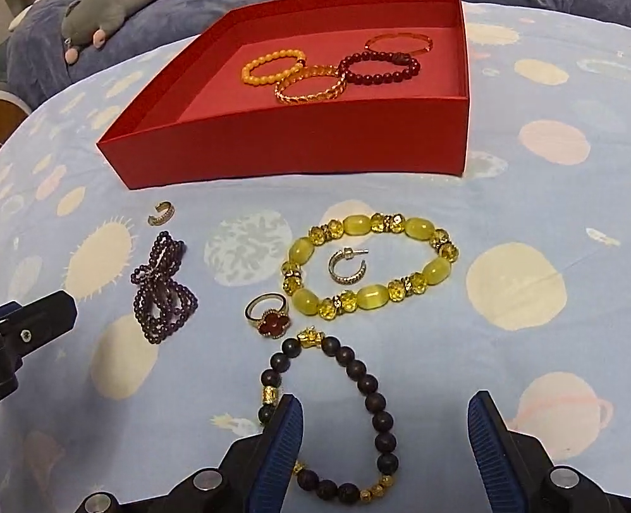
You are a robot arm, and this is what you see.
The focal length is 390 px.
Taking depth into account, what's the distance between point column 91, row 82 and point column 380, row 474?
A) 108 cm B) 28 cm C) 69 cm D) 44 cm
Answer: C) 69 cm
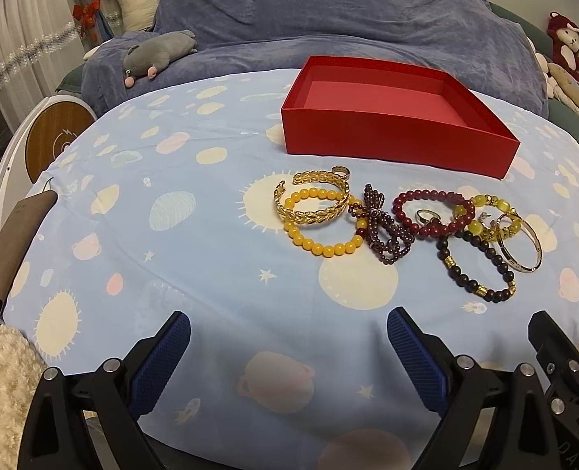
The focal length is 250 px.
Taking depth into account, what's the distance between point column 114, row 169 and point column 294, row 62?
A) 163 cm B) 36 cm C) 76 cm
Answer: C) 76 cm
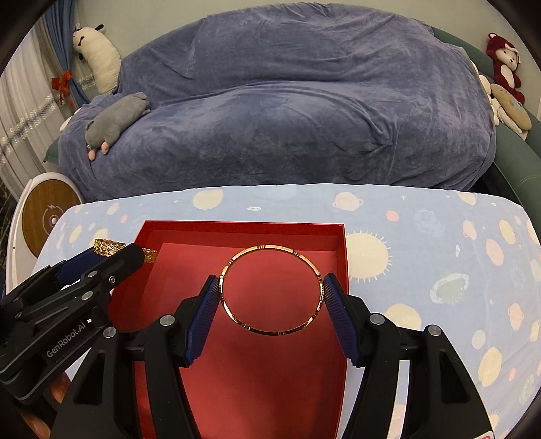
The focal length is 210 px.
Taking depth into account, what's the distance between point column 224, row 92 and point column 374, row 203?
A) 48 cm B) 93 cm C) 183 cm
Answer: B) 93 cm
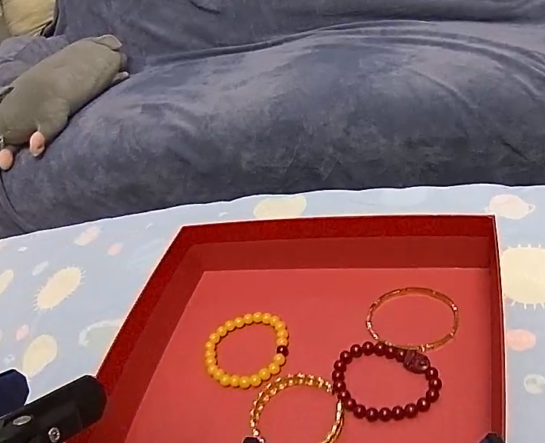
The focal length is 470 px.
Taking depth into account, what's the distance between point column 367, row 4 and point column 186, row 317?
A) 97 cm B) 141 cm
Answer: A) 97 cm
